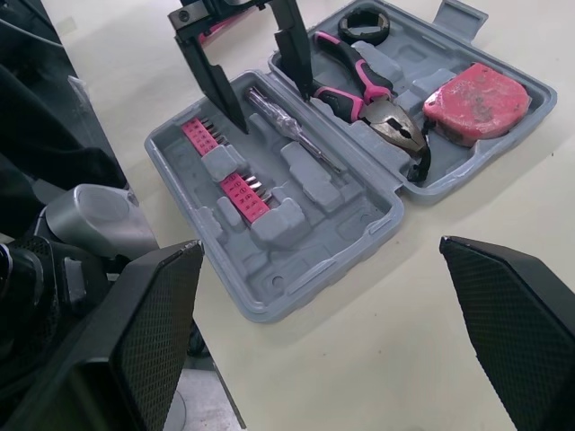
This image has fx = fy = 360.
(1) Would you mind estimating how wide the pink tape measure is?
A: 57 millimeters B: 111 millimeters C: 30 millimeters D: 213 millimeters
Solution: A
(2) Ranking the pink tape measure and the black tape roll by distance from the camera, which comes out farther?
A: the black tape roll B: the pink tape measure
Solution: A
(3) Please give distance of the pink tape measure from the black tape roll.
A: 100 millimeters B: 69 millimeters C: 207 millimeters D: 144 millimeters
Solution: D
